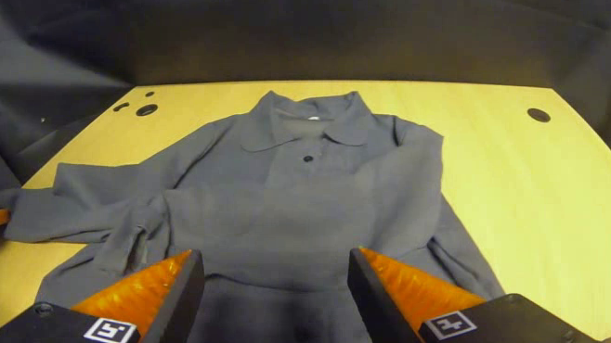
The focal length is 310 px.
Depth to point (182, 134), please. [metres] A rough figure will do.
About 0.51 metres
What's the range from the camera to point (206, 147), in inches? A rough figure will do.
About 18 inches
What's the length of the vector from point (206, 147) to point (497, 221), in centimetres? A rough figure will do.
About 44 centimetres
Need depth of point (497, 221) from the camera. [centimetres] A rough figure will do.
About 31 centimetres
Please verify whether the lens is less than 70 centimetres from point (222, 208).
Yes
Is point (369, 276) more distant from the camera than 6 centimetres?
Yes
